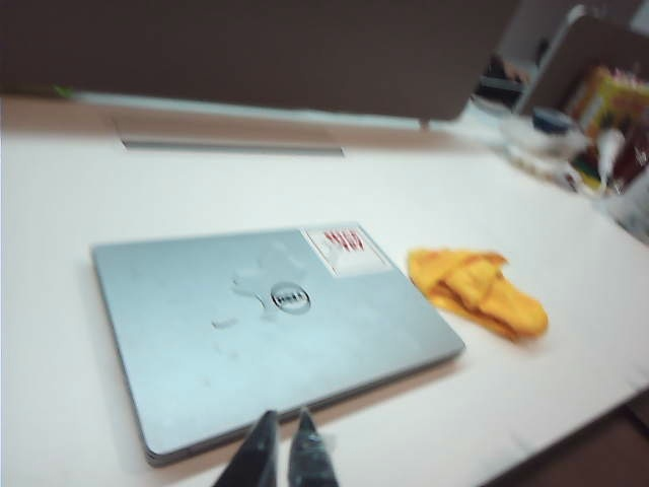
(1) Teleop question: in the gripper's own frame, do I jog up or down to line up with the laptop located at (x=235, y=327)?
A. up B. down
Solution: B
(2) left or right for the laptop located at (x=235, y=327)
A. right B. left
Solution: B
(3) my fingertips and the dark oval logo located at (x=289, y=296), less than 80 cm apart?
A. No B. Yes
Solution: B
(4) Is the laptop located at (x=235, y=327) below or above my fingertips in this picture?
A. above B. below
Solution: A
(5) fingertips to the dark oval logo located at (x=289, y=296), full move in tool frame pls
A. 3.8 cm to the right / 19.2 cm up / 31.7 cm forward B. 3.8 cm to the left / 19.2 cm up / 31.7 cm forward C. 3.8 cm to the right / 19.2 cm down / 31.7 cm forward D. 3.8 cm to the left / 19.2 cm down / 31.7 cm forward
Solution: D
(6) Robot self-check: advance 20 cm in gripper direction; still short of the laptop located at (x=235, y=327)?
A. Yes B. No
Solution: A
